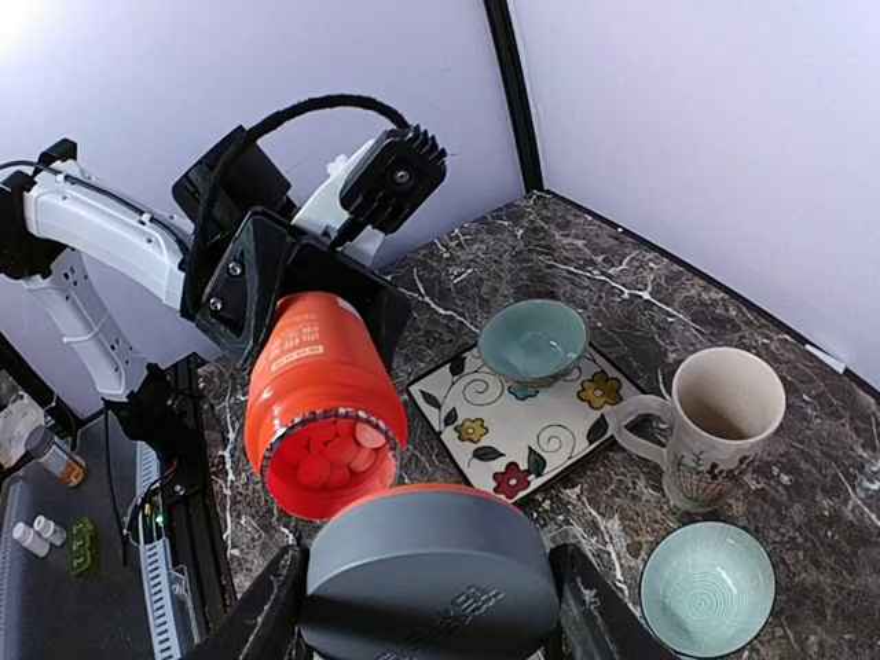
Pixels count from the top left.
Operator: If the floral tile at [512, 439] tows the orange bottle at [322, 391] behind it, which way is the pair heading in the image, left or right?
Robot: Right
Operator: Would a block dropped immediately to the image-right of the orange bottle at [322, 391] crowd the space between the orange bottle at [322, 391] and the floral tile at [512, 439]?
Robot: Yes
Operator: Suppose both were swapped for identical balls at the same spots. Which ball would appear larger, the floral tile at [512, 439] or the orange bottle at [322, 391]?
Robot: The orange bottle
